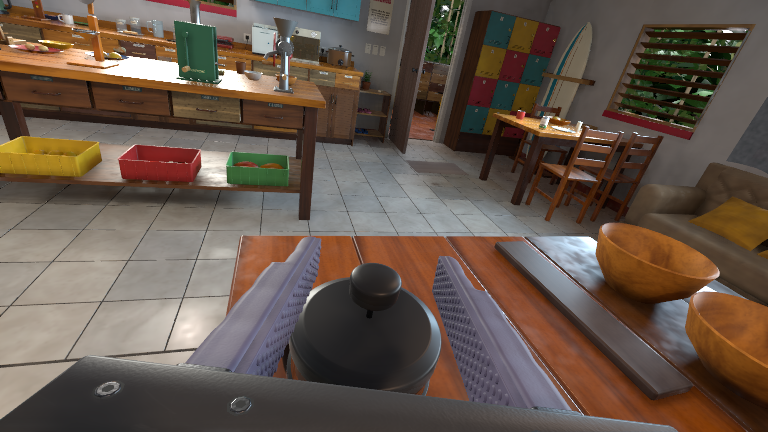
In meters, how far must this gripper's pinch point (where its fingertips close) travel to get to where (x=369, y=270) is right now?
0.006

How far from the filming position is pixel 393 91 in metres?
4.810

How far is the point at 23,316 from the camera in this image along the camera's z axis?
140.1cm

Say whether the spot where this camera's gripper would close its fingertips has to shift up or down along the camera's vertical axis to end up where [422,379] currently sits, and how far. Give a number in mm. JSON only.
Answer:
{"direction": "down", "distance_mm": 62}

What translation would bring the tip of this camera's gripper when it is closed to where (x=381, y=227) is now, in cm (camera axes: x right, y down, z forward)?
(-1.5, 5.8, 238.2)

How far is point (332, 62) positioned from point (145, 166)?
8.877 feet

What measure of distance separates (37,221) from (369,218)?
2.021 m

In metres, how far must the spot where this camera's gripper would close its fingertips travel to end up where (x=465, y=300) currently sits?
0.070

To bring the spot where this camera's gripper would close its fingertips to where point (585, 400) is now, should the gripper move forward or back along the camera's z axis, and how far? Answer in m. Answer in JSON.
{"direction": "forward", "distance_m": 0.214}

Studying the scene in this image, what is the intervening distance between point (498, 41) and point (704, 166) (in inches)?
105.77

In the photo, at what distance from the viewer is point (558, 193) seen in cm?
310.5

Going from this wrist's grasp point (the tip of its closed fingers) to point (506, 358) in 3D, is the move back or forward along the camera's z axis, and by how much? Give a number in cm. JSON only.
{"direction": "back", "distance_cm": 9.6}

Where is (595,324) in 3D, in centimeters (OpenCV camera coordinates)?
(32.9, 16.9, 53.0)

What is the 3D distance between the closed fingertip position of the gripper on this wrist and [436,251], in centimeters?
48.7

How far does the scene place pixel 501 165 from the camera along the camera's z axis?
4.791 metres

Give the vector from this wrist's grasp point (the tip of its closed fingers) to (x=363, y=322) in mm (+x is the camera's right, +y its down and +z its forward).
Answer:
(-9, 37, 7)

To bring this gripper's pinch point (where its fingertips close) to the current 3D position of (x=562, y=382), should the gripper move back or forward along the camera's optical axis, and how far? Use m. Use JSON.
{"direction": "forward", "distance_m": 0.234}

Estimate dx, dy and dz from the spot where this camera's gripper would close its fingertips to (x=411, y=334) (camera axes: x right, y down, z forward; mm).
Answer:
(21, 44, 6)

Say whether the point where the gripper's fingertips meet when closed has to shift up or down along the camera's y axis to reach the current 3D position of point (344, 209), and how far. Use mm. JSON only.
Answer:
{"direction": "up", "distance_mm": 82}

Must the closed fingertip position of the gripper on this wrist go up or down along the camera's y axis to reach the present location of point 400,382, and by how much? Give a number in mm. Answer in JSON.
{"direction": "down", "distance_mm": 60}
